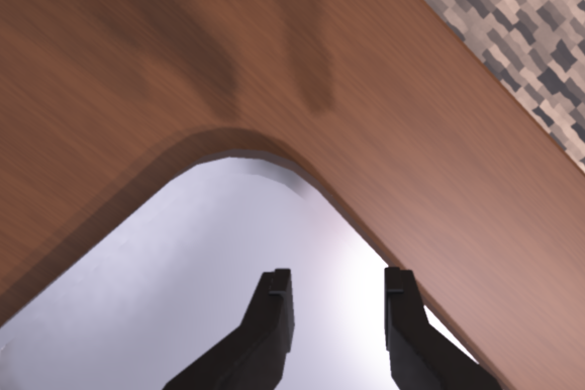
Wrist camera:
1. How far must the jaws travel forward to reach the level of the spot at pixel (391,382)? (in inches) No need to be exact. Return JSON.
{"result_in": 3}
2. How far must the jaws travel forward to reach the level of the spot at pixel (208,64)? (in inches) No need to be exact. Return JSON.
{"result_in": 3}
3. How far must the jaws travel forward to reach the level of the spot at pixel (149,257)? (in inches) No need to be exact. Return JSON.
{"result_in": 3}
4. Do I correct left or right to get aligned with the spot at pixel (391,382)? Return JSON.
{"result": "right"}
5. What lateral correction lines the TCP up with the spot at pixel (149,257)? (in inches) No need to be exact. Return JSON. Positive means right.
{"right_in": -4}
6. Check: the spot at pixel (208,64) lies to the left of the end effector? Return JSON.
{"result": true}
